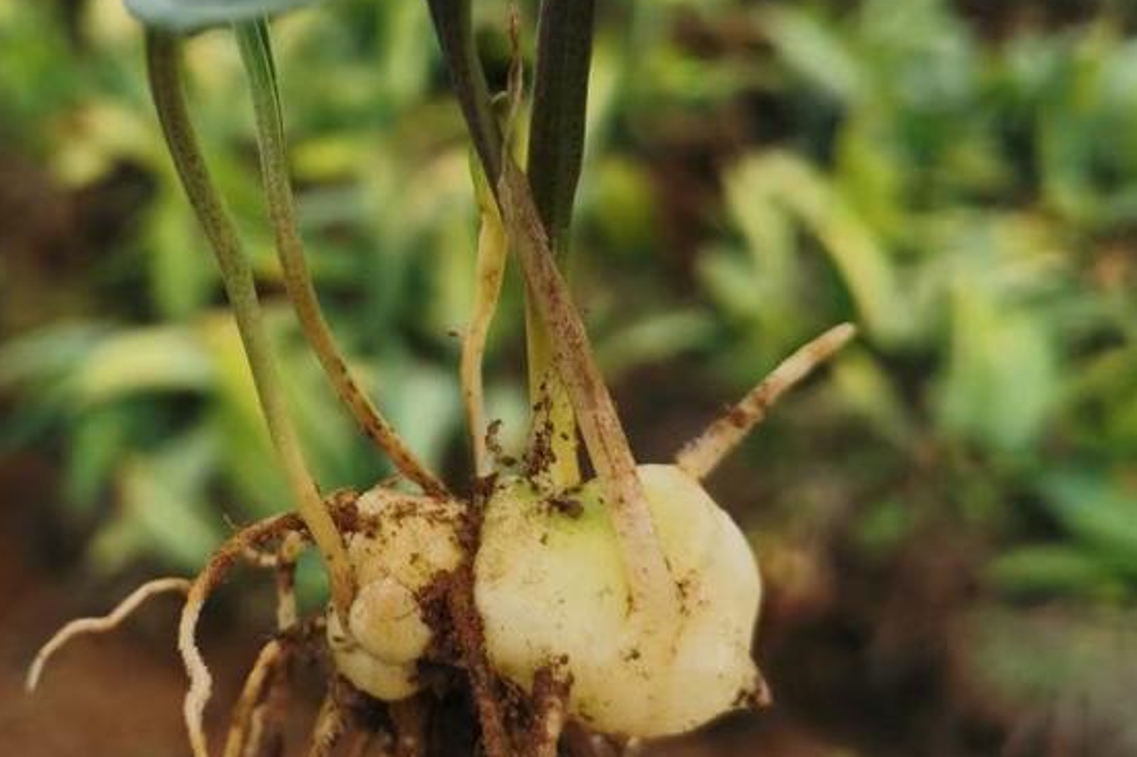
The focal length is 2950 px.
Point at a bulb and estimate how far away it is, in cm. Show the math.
Position in the image: (595, 615)
Edge pixels: (481, 537), (758, 673)
Size in pixels = √((758 - 481)² + (673 - 537)²) = 309 px
True size ≈ 2.5 cm
Depth = focal length × true size / size in pixels = 2950 × 2.5 / 309 = 23.9 cm
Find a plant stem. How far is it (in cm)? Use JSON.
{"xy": [549, 285], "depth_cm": 23.0}
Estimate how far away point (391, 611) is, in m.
0.24
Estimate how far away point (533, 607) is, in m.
0.24
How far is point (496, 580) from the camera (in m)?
0.24
